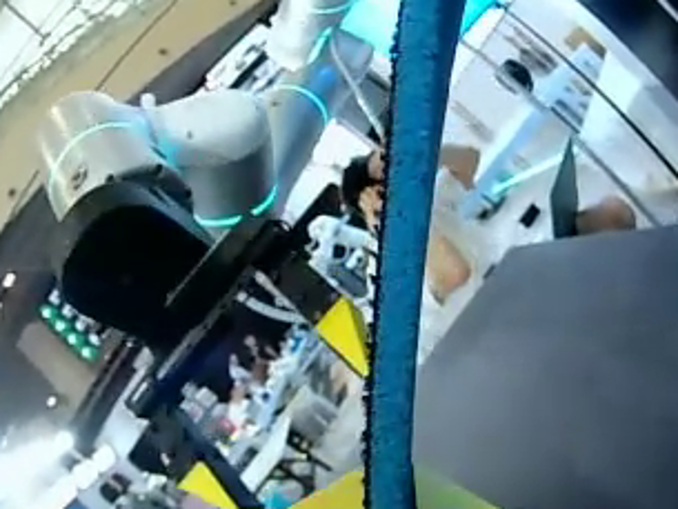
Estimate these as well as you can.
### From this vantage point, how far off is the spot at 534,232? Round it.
345cm

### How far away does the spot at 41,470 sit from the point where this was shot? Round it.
505cm

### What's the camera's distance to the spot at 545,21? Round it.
262cm

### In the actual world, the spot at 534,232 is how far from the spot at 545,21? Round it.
163cm

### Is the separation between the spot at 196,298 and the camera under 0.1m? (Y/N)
N

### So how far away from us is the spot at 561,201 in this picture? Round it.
107cm

